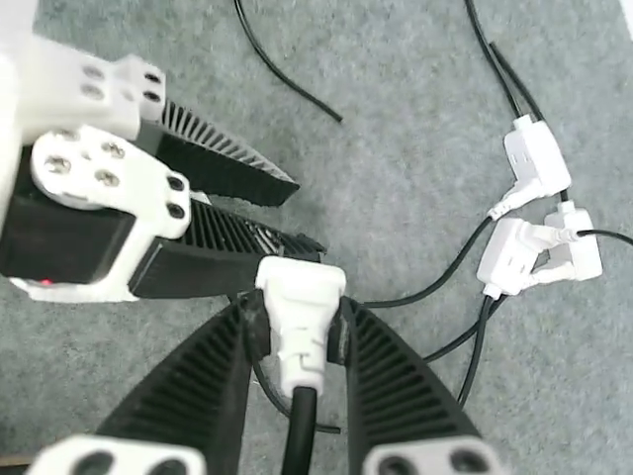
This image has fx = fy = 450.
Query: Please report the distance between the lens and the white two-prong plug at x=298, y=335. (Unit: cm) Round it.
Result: 12 cm
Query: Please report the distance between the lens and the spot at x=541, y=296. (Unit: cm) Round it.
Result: 35 cm
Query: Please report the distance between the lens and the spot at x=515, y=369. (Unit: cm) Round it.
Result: 34 cm
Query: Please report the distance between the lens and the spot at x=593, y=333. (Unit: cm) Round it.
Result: 37 cm
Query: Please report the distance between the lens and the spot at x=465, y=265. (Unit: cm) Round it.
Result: 32 cm
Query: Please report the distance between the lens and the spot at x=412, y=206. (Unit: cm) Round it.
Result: 31 cm
